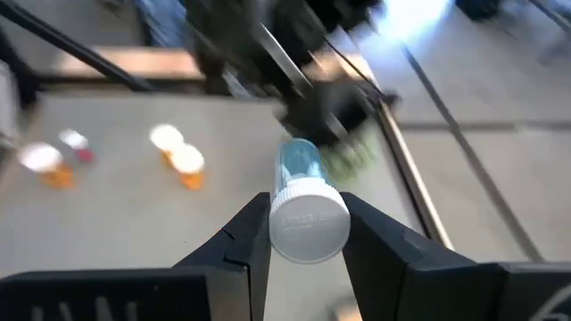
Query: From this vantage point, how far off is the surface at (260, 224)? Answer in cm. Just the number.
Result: 7.9
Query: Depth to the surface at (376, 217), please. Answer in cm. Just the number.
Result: 8.2
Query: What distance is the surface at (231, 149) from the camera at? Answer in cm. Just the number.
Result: 57.7
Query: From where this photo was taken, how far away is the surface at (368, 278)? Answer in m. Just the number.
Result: 0.077
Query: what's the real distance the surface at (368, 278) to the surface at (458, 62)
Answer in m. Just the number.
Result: 2.889
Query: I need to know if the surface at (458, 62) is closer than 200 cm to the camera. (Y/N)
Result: N.
